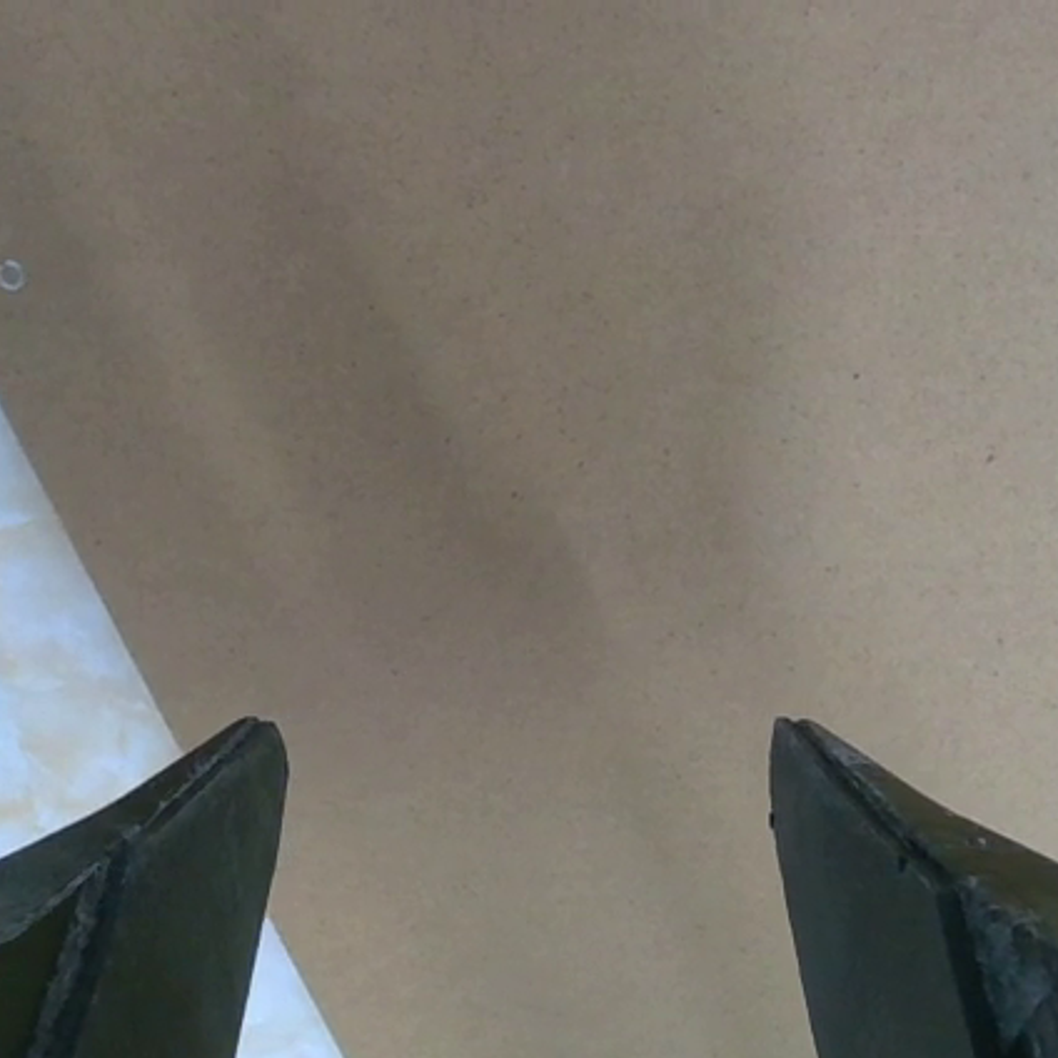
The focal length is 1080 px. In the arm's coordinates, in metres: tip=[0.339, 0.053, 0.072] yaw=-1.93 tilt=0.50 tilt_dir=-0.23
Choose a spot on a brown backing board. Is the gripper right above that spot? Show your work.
Brown backing board: pixel (642, 373)
Where the gripper would land: (543, 600)
Error right in the image: about 0.016 m
Error up in the image: about 0.041 m
Image right, in the arm's axes = (cos(yaw), sin(yaw)) = (cos(-1.93), sin(-1.93)) = (-0.352, -0.936)
Image up, in the arm's axes = (-sin(yaw), cos(yaw)) = (0.936, -0.352)
Move = error right * image right + error up * image up = 0.016 * (-0.352, -0.936) + 0.041 * (0.936, -0.352) = (0.033, -0.029) m
Goal = tip + move = (0.339, 0.053) + (0.033, -0.029) = (0.372, 0.024) m
Distance to move = sqrt(0.033^2 + (-0.029)^2) = 0.044 m
Lined up (within 0.02 m)? 0.044 >= 0.02, so no
